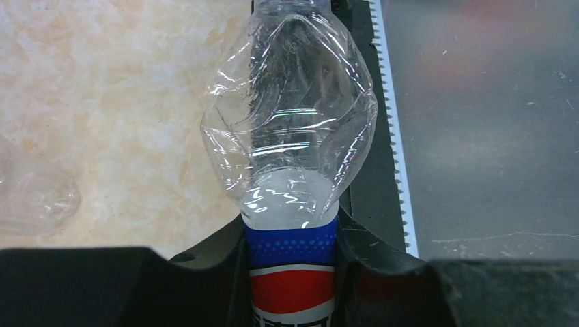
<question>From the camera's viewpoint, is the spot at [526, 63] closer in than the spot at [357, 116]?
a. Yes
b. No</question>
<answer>b</answer>
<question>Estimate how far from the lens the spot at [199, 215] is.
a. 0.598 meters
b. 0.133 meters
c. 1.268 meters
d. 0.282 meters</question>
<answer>d</answer>
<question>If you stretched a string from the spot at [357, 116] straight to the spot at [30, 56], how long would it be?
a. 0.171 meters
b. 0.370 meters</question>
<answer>b</answer>
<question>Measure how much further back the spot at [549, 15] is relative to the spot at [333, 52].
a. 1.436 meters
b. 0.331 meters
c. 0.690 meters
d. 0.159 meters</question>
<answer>b</answer>
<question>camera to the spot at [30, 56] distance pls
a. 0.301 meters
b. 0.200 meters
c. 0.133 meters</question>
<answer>a</answer>
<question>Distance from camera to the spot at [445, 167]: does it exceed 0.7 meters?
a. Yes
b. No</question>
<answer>b</answer>
